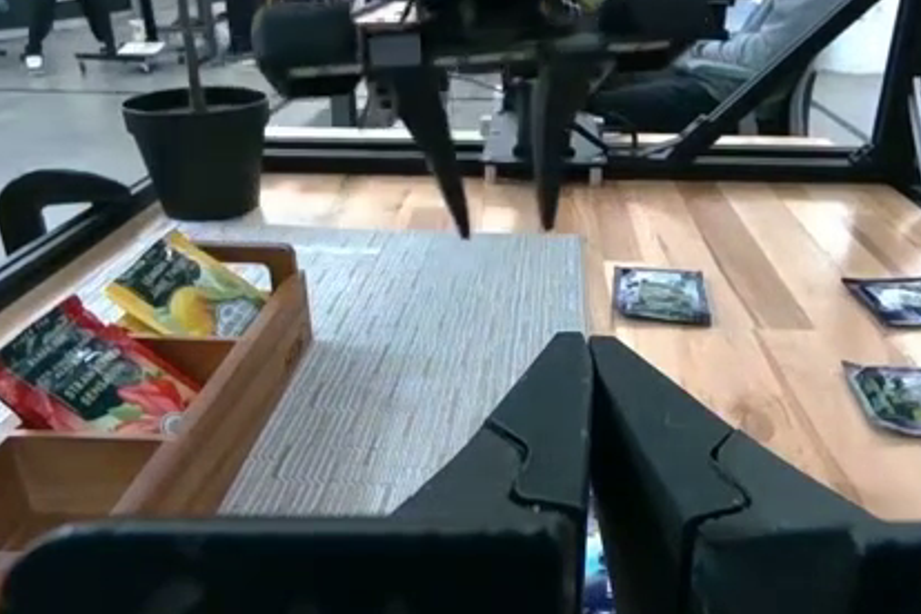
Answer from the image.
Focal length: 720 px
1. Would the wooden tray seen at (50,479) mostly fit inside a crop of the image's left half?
Yes
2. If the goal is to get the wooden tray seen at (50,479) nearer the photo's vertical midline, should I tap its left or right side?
Left
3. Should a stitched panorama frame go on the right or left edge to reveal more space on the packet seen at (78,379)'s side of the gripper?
Left
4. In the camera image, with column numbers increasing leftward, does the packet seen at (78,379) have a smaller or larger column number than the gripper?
Larger
